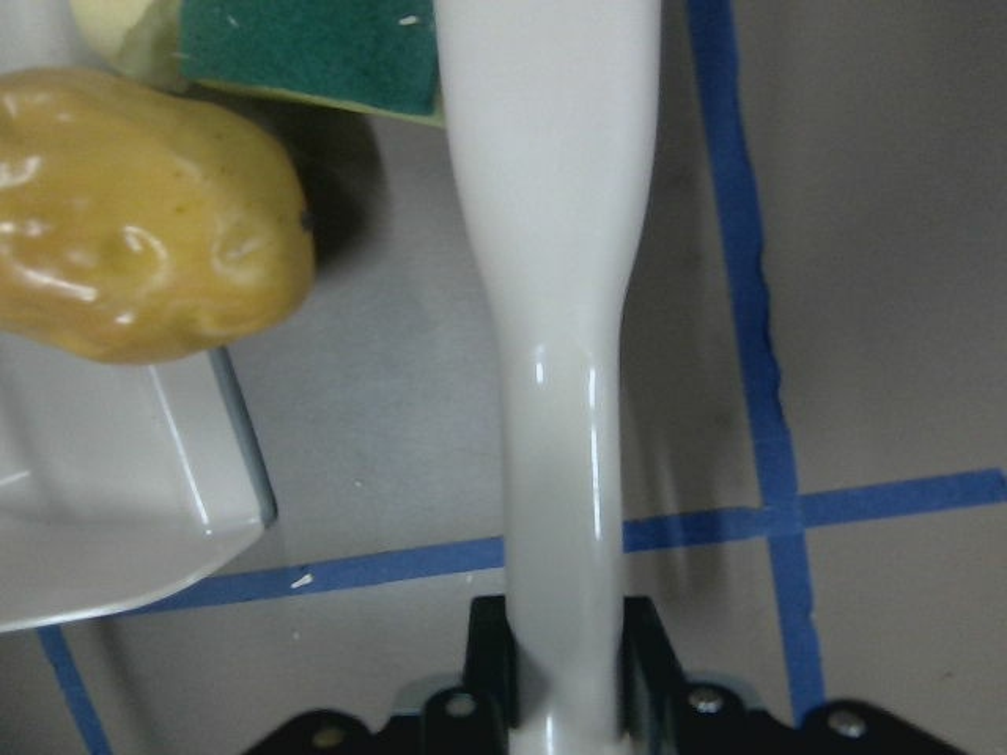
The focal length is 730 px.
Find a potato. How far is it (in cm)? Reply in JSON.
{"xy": [154, 239], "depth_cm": 15.6}
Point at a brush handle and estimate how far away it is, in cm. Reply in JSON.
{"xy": [551, 79], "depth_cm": 12.4}
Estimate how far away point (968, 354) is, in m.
0.179
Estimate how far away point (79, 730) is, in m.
0.259
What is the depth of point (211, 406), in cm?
21.1
